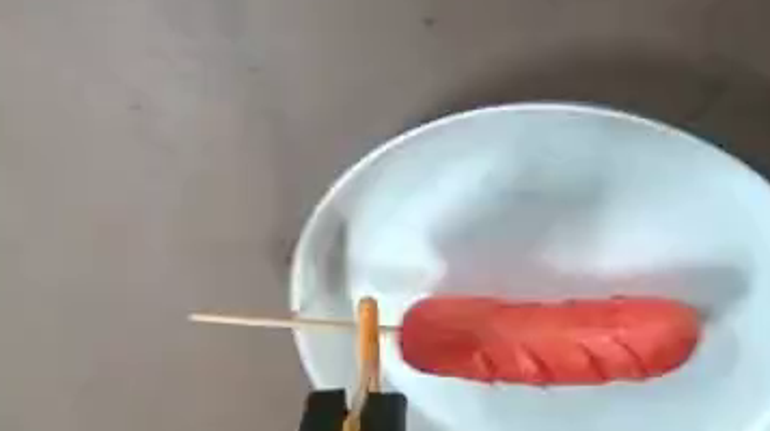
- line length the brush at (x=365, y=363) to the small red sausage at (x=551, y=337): 0.104 m
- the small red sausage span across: 0.027 m
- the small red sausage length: 0.096 m
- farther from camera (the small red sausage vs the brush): The small red sausage
